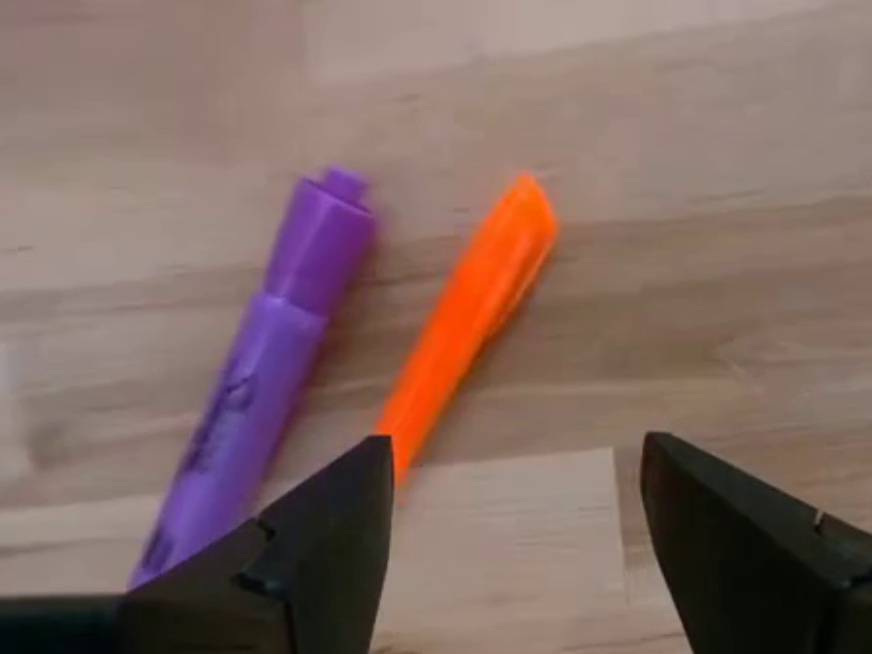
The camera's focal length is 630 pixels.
Prompt: If the frame were rotated by two half-turns, where would the smooth purple marker at (250, 380) sit relative to the tapered orange marker at (464, 320), left or right? Return JSON.
Response: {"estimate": "left"}

Prompt: If the smooth purple marker at (250, 380) must end up exactly halfway across the photo, which way does it travel, left or right? Return JSON.
Response: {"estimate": "right"}

